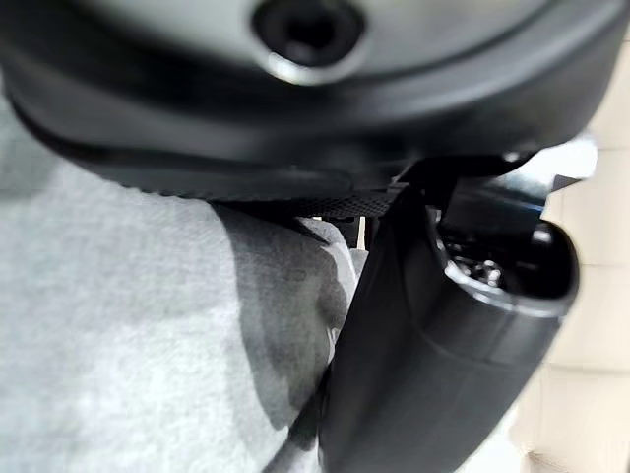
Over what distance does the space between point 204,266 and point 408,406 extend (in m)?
0.059

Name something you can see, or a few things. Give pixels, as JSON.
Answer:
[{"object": "grey cloth", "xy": [129, 335]}]

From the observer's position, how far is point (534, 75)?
1.82 inches

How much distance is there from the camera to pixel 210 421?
7.2cm

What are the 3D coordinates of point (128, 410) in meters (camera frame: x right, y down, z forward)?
(-0.042, 0.034, 0.063)

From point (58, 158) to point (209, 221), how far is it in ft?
0.104

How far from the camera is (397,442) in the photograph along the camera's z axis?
7.3 cm

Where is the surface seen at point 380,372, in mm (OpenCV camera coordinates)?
(12, 29, 70)

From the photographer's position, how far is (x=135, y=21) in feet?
0.142

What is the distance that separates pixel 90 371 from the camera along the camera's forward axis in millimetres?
60

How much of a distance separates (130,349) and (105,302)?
0.011 meters

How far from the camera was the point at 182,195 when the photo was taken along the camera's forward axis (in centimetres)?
7.1

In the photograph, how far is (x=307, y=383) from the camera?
3.50 inches

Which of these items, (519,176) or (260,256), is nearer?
(519,176)

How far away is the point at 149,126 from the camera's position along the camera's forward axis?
0.051 m
